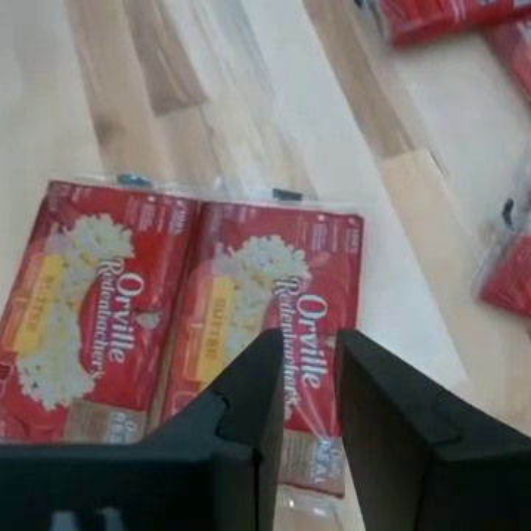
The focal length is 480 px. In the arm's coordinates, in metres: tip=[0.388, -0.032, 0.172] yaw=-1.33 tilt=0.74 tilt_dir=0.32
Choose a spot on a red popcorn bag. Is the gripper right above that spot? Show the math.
Red popcorn bag: at (68, 381)
Where the gripper would land: (306, 411)
Offset right in the picture ≈ -0.135 m
Offset up in the picture ≈ 0.016 m
Picture right, in the arm's axes = (cos(yaw), sin(yaw)) = (cos(-1.33), sin(-1.33)) = (0.238, -0.971)
Picture up, in the arm's axes = (-sin(yaw), cos(yaw)) = (0.971, 0.238)
Move = offset right × picture right + offset up × picture up = -0.135 × (0.238, -0.971) + 0.016 × (0.971, 0.238) = (-0.017, 0.135) m
New position = tip + move = (0.388, -0.032) + (-0.017, 0.135) = (0.371, 0.103) m
Length of the move = √((-0.017)² + 0.135²) = 0.136 m
Lined up (within 0.02 m)? 0.136 ≥ 0.02, so no
